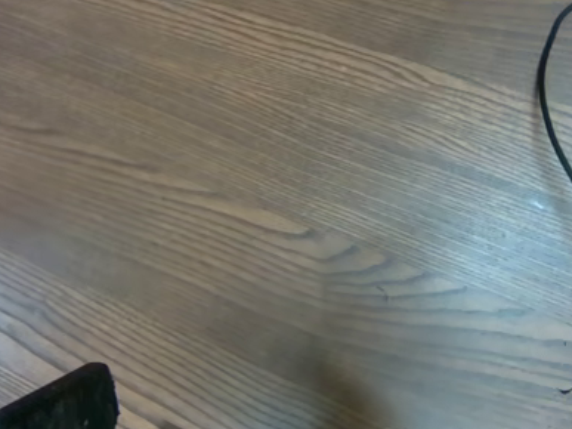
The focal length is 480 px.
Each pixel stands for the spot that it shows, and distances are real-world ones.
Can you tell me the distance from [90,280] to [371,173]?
26.6cm

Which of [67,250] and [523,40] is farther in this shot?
[67,250]

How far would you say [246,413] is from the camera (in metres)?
0.397

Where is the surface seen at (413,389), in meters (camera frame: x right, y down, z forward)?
(0.100, 0.137, 0.363)

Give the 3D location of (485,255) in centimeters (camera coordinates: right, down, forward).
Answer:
(15.7, 3.2, 36.0)

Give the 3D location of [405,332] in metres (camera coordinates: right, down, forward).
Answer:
(0.095, 0.093, 0.370)

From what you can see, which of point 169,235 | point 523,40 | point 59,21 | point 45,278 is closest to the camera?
point 523,40

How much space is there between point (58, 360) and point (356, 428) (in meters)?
0.269

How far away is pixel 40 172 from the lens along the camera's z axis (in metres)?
0.483

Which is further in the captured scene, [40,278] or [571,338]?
[40,278]

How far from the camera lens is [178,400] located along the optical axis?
16.35 inches

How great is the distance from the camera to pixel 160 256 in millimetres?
437

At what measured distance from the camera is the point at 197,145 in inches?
17.40

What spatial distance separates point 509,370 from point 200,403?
251mm

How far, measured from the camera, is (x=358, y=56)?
411 millimetres

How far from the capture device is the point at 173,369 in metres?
0.420

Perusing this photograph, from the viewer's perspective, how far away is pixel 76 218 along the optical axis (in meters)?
0.466

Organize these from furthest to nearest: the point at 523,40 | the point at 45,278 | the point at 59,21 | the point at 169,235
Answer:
the point at 59,21
the point at 45,278
the point at 169,235
the point at 523,40

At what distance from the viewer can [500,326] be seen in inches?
13.80

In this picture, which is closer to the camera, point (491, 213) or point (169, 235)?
point (491, 213)

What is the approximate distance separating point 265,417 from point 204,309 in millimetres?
102

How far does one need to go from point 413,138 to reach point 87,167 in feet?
0.974

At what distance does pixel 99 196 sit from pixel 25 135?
102 mm
